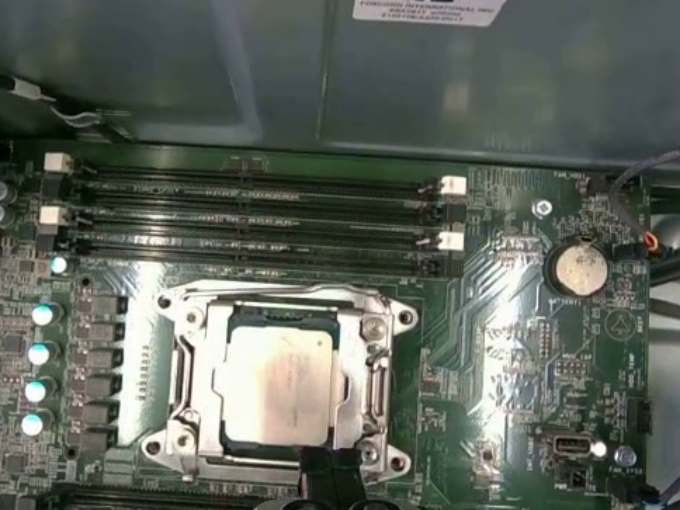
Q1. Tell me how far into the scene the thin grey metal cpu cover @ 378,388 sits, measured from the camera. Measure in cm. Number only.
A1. 21.0

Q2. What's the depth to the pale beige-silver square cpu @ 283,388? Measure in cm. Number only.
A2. 20.6

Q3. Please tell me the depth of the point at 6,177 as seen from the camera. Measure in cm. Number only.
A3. 21.2

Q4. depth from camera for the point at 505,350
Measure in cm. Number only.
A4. 22.2

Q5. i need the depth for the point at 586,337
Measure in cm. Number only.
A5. 22.5

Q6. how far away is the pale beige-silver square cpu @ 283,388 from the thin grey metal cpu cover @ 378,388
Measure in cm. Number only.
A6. 3.6

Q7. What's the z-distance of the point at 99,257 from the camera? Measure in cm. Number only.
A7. 21.2

